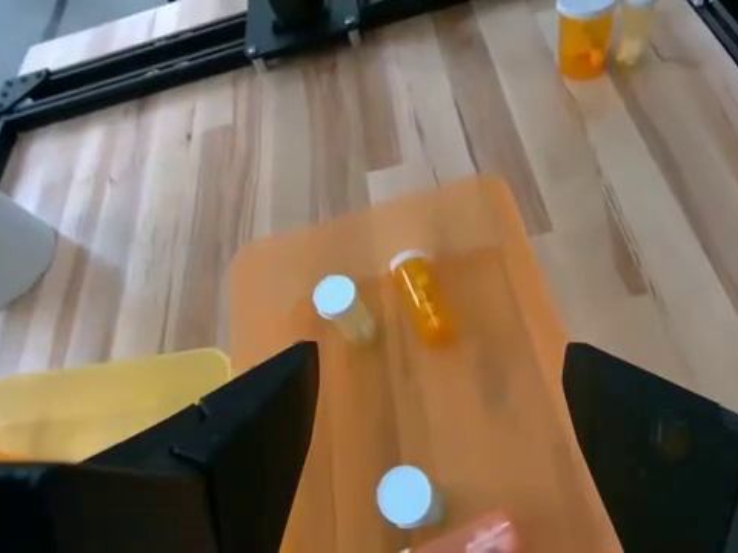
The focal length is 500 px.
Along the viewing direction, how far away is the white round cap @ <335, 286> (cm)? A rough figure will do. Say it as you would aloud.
Thirty centimetres

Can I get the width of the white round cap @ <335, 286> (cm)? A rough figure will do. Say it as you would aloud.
Three centimetres

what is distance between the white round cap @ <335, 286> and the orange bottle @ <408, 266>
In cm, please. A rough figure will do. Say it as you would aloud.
Seven centimetres

